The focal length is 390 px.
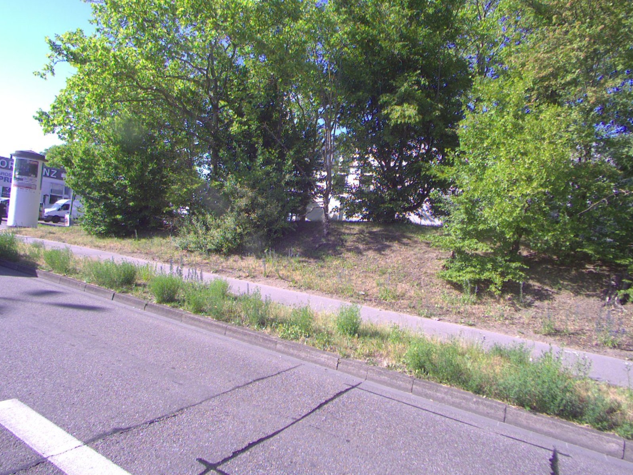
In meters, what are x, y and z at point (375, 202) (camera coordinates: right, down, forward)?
(2.31, -1.31, 15.57)

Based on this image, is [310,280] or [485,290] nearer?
[485,290]

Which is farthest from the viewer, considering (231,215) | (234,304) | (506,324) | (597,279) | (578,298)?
(231,215)

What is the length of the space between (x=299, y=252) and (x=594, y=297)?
8.20 m

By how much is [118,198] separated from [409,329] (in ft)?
47.6

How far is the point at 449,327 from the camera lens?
7.98m

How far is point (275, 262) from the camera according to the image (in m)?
12.6

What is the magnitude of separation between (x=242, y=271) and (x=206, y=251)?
207 centimetres

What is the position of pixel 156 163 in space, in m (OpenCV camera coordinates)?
(-6.80, -3.01, 16.40)

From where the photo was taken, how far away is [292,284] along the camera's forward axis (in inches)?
427

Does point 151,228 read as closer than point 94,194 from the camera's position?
No

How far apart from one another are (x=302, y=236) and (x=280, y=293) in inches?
204

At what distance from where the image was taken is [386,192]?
15758mm

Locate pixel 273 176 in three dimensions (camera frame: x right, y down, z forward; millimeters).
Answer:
(-1701, -2329, 15490)

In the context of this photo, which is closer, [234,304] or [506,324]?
[234,304]

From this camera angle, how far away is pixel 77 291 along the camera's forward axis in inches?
318

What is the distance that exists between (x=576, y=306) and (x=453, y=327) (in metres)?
3.24

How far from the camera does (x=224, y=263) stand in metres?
12.8

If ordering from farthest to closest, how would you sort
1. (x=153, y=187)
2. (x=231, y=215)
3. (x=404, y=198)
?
(x=153, y=187), (x=404, y=198), (x=231, y=215)

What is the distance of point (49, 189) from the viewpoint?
51.1 meters

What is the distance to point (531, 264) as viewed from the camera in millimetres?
11062

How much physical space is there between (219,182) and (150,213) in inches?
128

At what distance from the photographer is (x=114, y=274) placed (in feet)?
26.4
